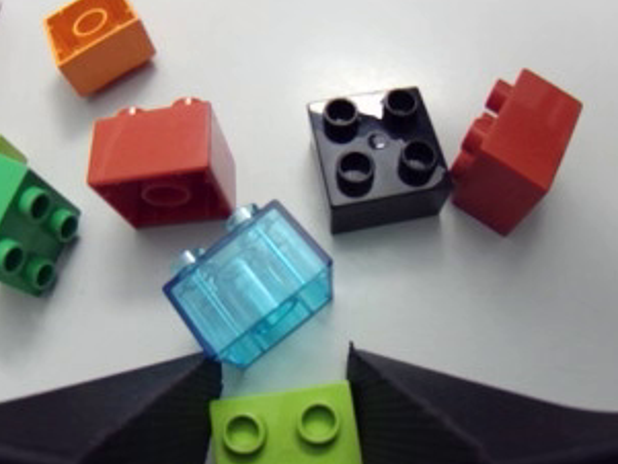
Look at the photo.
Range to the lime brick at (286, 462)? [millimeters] 92 millimeters
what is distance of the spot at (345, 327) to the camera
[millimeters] 120 millimeters
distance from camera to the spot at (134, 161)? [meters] 0.104 meters
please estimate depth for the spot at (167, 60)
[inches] 6.1 inches
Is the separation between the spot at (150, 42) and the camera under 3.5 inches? no
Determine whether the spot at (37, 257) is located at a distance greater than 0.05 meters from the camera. yes
